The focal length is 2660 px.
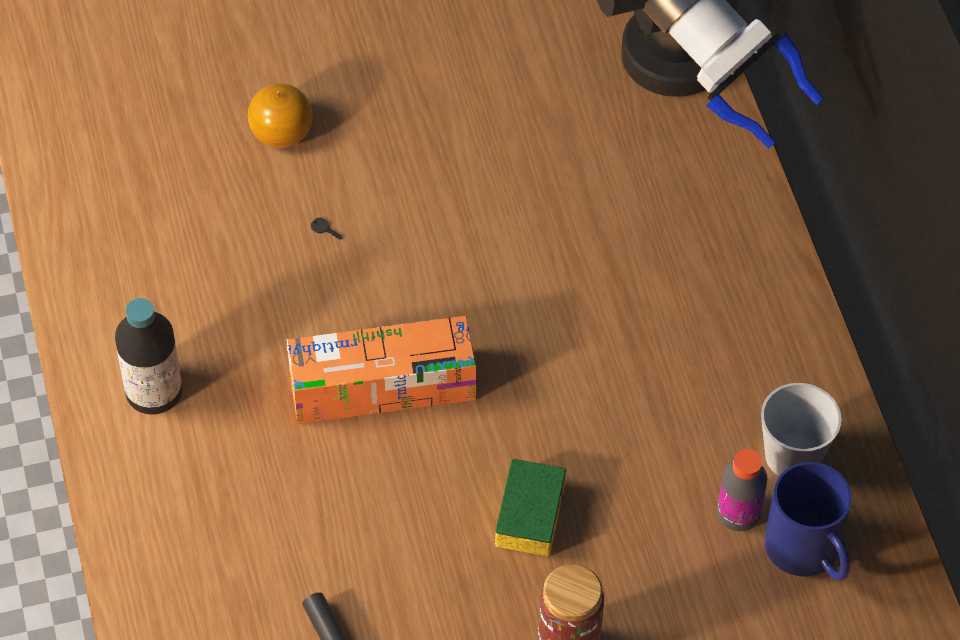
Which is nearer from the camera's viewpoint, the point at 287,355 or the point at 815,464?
the point at 815,464

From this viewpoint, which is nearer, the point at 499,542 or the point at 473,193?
the point at 499,542

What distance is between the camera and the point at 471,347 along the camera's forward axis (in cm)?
293.3

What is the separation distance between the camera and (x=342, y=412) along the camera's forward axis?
2.953 m

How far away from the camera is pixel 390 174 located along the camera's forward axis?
10.339 ft

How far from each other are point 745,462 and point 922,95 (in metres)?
0.425

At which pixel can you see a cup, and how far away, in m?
(798, 425), 2.942 m

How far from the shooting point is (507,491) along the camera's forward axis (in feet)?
9.423

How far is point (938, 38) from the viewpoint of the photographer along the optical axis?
8.787 feet

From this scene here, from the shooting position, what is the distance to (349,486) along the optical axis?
2.915 m

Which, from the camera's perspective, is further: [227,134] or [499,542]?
[227,134]

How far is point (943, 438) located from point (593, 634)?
19.05 inches

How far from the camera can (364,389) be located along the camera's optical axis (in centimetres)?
292.1

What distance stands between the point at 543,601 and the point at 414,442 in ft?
1.032

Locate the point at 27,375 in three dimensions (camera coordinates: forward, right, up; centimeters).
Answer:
(393.8, -66.9, -8.2)

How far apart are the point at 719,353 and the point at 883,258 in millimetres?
214

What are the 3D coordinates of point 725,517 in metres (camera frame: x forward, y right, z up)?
(2.877, 0.265, -0.213)

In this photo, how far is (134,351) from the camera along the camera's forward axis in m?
2.867

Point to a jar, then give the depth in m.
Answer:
[571, 605], 2.685 m
